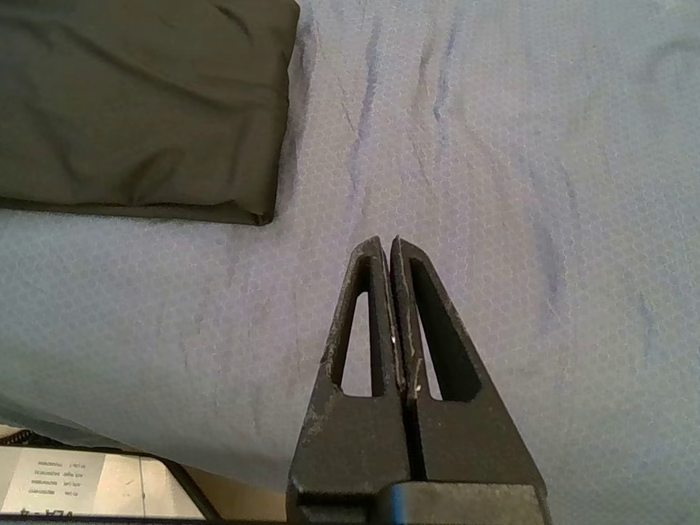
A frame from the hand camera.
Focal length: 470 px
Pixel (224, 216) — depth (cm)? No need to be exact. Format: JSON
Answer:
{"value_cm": 31}
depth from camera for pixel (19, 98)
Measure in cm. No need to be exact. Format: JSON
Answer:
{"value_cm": 33}
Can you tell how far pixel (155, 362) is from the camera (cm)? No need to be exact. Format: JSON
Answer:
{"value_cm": 31}
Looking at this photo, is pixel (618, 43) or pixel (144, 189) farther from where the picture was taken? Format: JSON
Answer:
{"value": "pixel (618, 43)"}
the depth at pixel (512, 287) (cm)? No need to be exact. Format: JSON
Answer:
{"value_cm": 30}
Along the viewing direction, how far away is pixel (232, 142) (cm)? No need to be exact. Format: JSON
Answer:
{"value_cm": 32}
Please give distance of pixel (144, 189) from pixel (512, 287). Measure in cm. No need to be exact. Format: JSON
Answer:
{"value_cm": 25}
